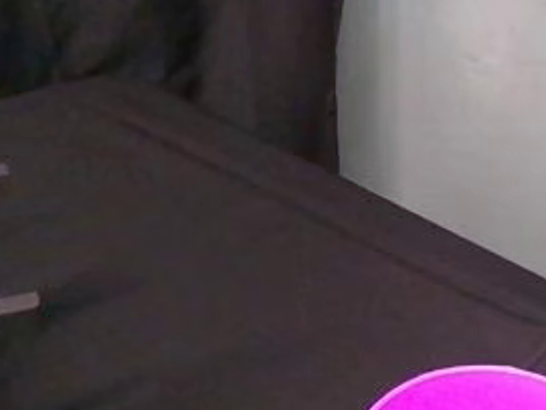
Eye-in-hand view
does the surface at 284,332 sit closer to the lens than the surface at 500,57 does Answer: Yes
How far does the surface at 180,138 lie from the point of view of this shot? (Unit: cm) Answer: I'd say 72.1 centimetres.
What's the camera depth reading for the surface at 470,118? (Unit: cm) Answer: Somewhere near 87.1 centimetres.
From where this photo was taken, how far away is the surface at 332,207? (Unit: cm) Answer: 59.7 centimetres.
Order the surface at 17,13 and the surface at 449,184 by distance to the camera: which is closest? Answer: Closer: the surface at 17,13
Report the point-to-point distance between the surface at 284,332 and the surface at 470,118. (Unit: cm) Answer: My estimate is 48.1 centimetres.
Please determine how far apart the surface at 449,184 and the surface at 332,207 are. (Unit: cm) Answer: Close to 37.8 centimetres.
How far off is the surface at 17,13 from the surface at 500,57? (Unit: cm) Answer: Somewhere around 45.7 centimetres.
